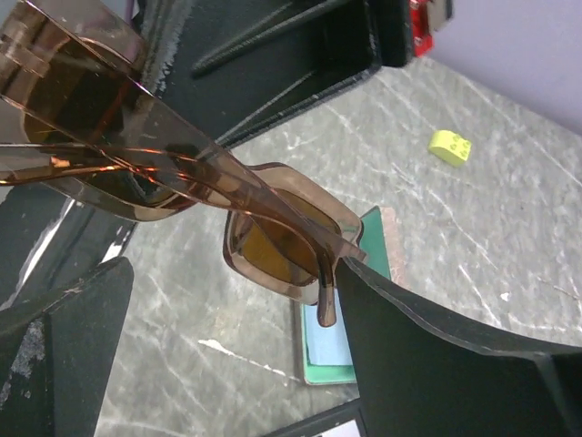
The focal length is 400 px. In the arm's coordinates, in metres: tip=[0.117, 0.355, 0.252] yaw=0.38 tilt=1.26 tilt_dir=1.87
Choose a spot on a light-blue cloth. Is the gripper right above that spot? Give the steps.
Light-blue cloth: at (327, 350)
Spot straight below the gripper: (230, 266)
Offset right in the image ≈ 0.154 m
Offset up in the image ≈ -0.015 m
Image right, in the arm's axes = (cos(yaw), sin(yaw)) = (cos(0.38), sin(0.38)) = (0.929, 0.371)
Image up, in the arm's axes = (-sin(yaw), cos(yaw)) = (-0.371, 0.929)
Move = offset right × image right + offset up × image up = 0.154 × (0.929, 0.371) + (-0.015) × (-0.371, 0.929) = (0.149, 0.043) m
Goal = tip + move = (0.117, 0.355) + (0.149, 0.043) = (0.266, 0.398) m
Distance to move = √(0.149² + 0.043²) = 0.155 m
Lined up (within 0.02 m)? 0.155 ≥ 0.02, so no
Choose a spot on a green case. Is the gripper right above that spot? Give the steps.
Green case: at (319, 375)
Spot straight below the gripper: (230, 266)
Offset right in the image ≈ 0.143 m
Offset up in the image ≈ -0.040 m
Image right, in the arm's axes = (cos(yaw), sin(yaw)) = (cos(0.38), sin(0.38)) = (0.929, 0.371)
Image up, in the arm's axes = (-sin(yaw), cos(yaw)) = (-0.371, 0.929)
Move = offset right × image right + offset up × image up = 0.143 × (0.929, 0.371) + (-0.040) × (-0.371, 0.929) = (0.148, 0.016) m
Goal = tip + move = (0.117, 0.355) + (0.148, 0.016) = (0.265, 0.371) m
Distance to move = √(0.148² + 0.016²) = 0.149 m
Lined up (within 0.02 m)? 0.149 ≥ 0.02, so no
